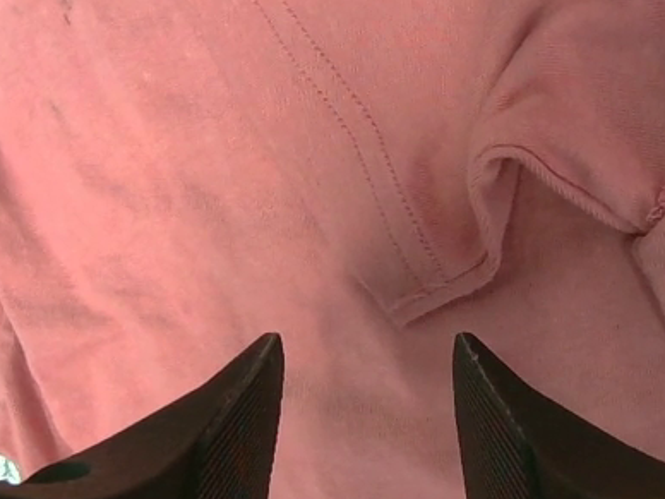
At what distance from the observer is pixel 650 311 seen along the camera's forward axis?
139 mm

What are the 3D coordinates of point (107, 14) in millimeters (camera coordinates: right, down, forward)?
(-65, -67, 198)

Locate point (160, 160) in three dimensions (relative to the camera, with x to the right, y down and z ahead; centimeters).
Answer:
(-5.0, -2.6, 19.8)

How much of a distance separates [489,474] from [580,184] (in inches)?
2.65

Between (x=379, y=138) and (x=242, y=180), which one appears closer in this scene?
(x=379, y=138)

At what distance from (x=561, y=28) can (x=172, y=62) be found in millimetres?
106

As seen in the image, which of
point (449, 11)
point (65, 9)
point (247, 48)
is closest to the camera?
point (449, 11)

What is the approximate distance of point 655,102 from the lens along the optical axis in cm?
13.0

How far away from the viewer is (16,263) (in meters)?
0.236

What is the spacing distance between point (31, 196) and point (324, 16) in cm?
12.6

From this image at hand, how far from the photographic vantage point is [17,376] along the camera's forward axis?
239 mm

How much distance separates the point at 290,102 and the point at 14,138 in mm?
110

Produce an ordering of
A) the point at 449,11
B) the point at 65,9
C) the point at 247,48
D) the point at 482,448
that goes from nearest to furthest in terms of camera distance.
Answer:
the point at 482,448 < the point at 449,11 < the point at 247,48 < the point at 65,9

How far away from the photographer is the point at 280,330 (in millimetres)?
189

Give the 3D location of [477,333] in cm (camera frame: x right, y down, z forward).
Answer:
(3.5, 2.0, 16.0)

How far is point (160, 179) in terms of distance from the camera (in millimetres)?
200

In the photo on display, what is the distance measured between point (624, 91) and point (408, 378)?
0.085 m

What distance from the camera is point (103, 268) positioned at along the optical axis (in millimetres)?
220

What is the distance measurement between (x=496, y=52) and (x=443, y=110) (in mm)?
18

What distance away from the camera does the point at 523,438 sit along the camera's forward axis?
3.39 inches

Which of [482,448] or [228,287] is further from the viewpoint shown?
[228,287]

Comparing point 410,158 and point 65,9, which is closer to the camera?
point 410,158

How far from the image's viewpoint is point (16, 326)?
234 millimetres
